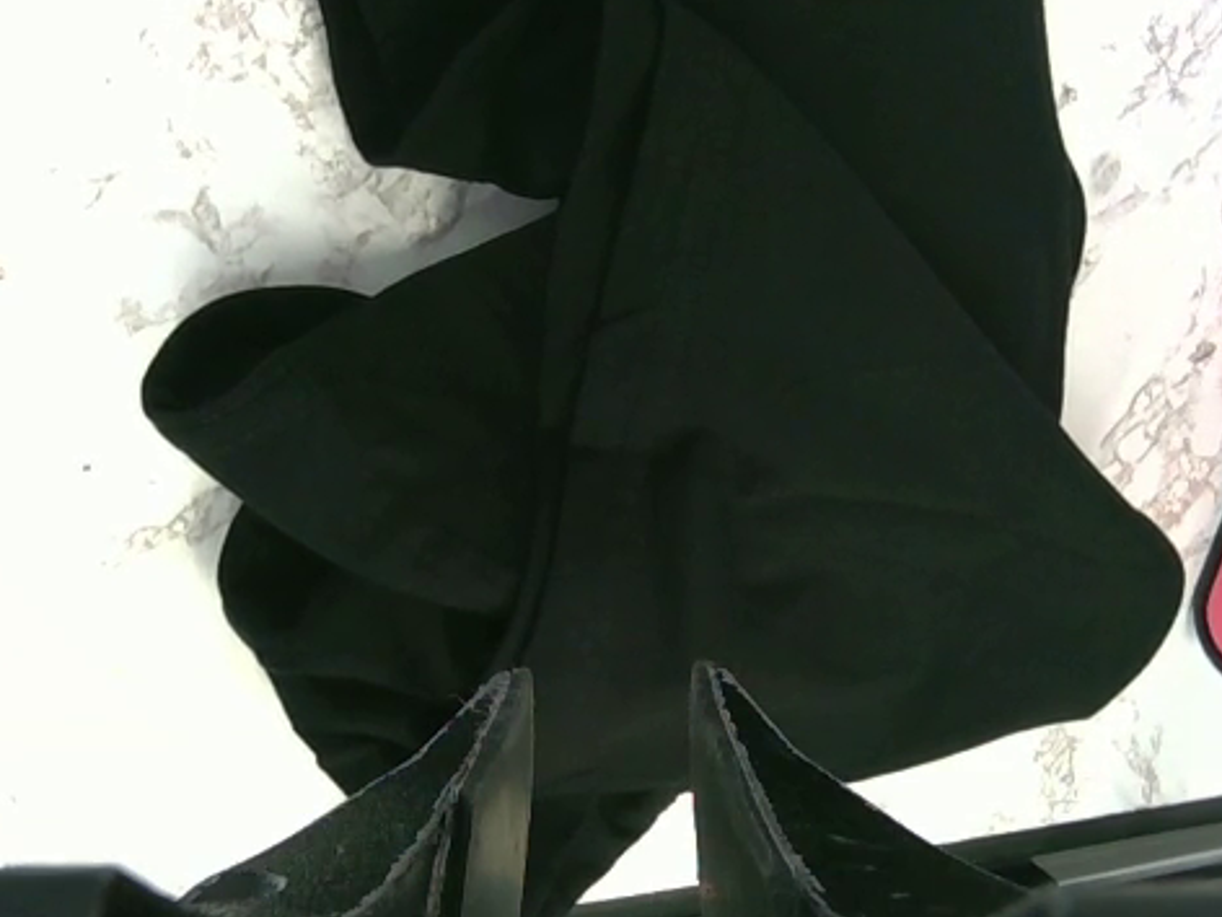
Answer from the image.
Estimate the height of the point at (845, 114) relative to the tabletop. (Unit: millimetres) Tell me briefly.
Measured up from the tabletop, the point at (845, 114) is at 54 millimetres.
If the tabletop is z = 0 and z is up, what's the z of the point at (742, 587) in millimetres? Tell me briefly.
Measured up from the tabletop, the point at (742, 587) is at 53 millimetres.
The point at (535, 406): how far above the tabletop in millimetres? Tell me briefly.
Measured up from the tabletop, the point at (535, 406) is at 31 millimetres.
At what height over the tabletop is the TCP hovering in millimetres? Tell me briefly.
The fingertips are 148 millimetres off the tabletop.
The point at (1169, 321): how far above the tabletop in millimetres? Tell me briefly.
Measured up from the tabletop, the point at (1169, 321) is at 0 millimetres.
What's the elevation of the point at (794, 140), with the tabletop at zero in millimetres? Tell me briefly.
Relative to the tabletop, the height of the point at (794, 140) is 65 millimetres.
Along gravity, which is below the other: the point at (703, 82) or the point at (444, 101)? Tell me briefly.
Of the point at (703, 82) and the point at (444, 101), the point at (444, 101) is lower.
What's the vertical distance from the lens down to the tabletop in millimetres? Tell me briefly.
The camera is 263 millimetres above the tabletop.
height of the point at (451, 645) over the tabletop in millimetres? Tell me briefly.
Relative to the tabletop, the height of the point at (451, 645) is 39 millimetres.
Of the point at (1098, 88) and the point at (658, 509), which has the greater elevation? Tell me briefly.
Of the point at (1098, 88) and the point at (658, 509), the point at (658, 509) is higher.
